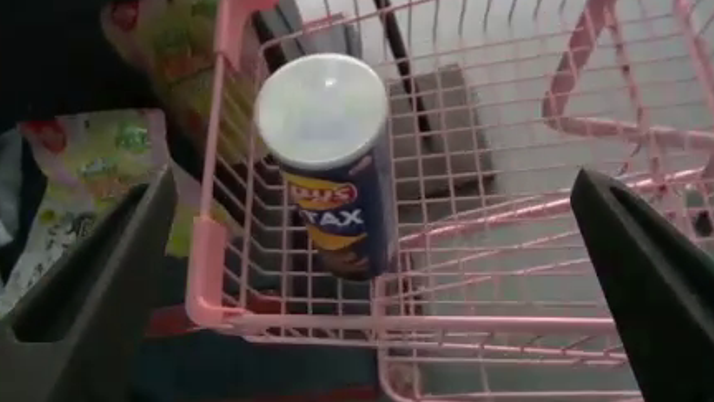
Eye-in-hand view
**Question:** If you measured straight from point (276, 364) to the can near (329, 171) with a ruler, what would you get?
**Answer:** 73.2 centimetres

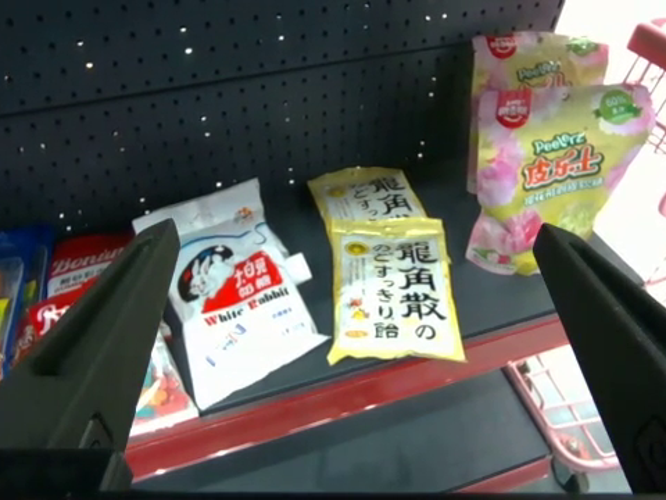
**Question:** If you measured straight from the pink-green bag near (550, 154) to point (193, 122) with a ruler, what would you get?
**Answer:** 38.3 centimetres

